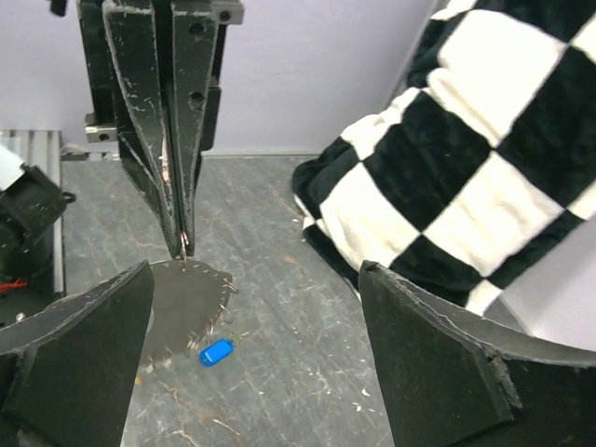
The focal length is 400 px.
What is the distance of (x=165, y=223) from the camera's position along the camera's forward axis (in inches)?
8.09

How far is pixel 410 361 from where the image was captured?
0.340 ft

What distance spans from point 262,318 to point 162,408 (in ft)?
0.585

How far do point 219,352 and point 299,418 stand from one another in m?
0.125

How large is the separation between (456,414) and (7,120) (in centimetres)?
81.7

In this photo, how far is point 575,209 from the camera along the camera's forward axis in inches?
22.99

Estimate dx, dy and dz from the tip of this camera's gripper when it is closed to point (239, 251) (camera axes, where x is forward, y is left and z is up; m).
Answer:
(0.490, 0.078, -0.028)

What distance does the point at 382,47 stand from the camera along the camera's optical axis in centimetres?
85.9

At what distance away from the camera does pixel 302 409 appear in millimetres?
493

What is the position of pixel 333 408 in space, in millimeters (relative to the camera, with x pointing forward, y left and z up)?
(507, -44, -231)

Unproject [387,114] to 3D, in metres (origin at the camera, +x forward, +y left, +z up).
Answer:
(0.681, -0.146, 0.180)

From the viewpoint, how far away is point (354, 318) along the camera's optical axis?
61.7 cm

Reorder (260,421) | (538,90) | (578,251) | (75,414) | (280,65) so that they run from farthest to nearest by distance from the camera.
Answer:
(280,65)
(578,251)
(538,90)
(260,421)
(75,414)

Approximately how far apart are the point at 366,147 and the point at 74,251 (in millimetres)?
479

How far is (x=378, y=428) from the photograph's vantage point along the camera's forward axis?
50.8 cm

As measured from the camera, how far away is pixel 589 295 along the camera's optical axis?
666 millimetres

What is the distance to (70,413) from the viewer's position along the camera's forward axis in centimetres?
8.1

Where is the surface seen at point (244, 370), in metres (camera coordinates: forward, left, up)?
(0.502, 0.068, -0.185)

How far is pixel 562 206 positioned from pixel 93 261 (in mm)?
645

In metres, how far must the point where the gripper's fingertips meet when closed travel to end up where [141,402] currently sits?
0.377

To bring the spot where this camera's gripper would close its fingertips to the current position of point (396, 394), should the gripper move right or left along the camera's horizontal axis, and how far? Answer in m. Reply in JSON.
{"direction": "right", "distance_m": 0.043}

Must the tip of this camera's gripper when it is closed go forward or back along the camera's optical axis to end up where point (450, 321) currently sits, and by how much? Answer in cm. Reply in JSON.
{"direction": "back", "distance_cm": 5.7}

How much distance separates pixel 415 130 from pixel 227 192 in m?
0.333

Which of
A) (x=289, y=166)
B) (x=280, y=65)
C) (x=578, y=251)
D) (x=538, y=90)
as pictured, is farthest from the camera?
(x=289, y=166)

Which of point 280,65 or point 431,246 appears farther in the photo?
point 280,65

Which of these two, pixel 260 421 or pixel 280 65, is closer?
pixel 260 421
